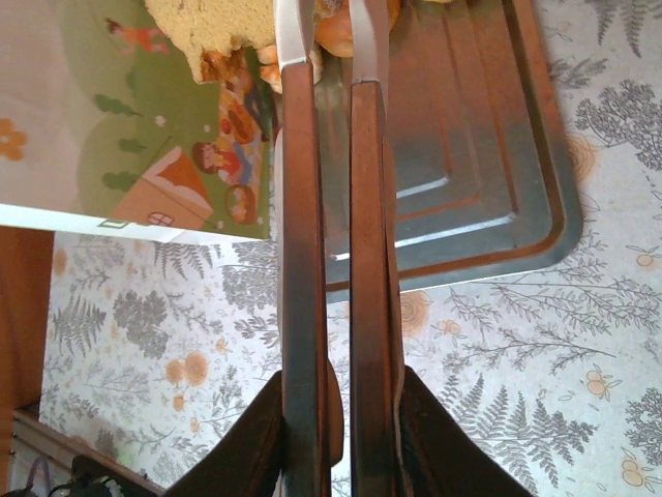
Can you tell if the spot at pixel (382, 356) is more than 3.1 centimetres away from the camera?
yep
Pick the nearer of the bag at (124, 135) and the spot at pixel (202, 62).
The spot at pixel (202, 62) is nearer the lens.
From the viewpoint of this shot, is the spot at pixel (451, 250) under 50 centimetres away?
yep
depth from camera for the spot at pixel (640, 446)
That's 26.6 centimetres.
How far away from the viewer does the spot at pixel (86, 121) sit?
It's roughly 28.5 centimetres from the lens.
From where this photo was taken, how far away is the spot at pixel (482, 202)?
Approximately 32.8 centimetres.
